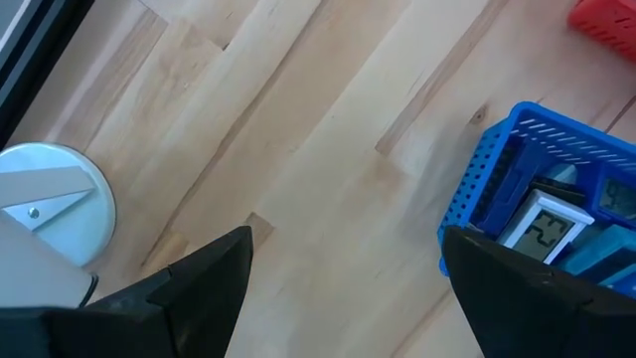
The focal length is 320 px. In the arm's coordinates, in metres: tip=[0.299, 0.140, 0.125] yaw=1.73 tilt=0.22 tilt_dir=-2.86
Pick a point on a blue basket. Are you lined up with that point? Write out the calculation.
Blue basket: at (577, 144)
Going straight down, the gripper lands at: (339, 184)
Offset right in the picture: about 0.149 m
Offset up in the picture: about 0.031 m
Picture right, in the arm's axes = (cos(yaw), sin(yaw)) = (cos(1.73), sin(1.73)) = (-0.159, 0.987)
Picture up, in the arm's axes = (-sin(yaw), cos(yaw)) = (-0.987, -0.159)
Move = offset right * picture right + offset up * picture up = 0.149 * (-0.159, 0.987) + 0.031 * (-0.987, -0.159) = (-0.054, 0.142) m
Goal = tip + move = (0.299, 0.140) + (-0.054, 0.142) = (0.245, 0.282) m
Length of the move = sqrt((-0.054)^2 + 0.142^2) = 0.152 m
Lined up (within 0.02 m)? 0.152 >= 0.02, so no
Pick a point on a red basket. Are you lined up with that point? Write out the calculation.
Red basket: at (603, 18)
Going straight down, the gripper lands at: (339, 184)
Offset right in the picture: about 0.167 m
Offset up in the picture: about 0.111 m
Picture right, in the arm's axes = (cos(yaw), sin(yaw)) = (cos(1.73), sin(1.73)) = (-0.159, 0.987)
Picture up, in the arm's axes = (-sin(yaw), cos(yaw)) = (-0.987, -0.159)
Move = offset right * picture right + offset up * picture up = 0.167 * (-0.159, 0.987) + 0.111 * (-0.987, -0.159) = (-0.136, 0.147) m
Goal = tip + move = (0.299, 0.140) + (-0.136, 0.147) = (0.163, 0.287) m
Length of the move = sqrt((-0.136)^2 + 0.147^2) = 0.200 m
Lined up (within 0.02 m)? 0.200 >= 0.02, so no
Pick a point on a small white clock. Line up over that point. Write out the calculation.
Small white clock: at (549, 220)
Going straight down, the gripper lands at: (339, 184)
Offset right in the picture: about 0.136 m
Offset up in the picture: about -0.019 m
Picture right, in the arm's axes = (cos(yaw), sin(yaw)) = (cos(1.73), sin(1.73)) = (-0.159, 0.987)
Picture up, in the arm's axes = (-sin(yaw), cos(yaw)) = (-0.987, -0.159)
Move = offset right * picture right + offset up * picture up = 0.136 * (-0.159, 0.987) + (-0.019) * (-0.987, -0.159) = (-0.003, 0.137) m
Goal = tip + move = (0.299, 0.140) + (-0.003, 0.137) = (0.296, 0.277) m
Length of the move = sqrt((-0.003)^2 + 0.137^2) = 0.137 m
Already lined up (within 0.02 m)? 0.137 >= 0.02, so no
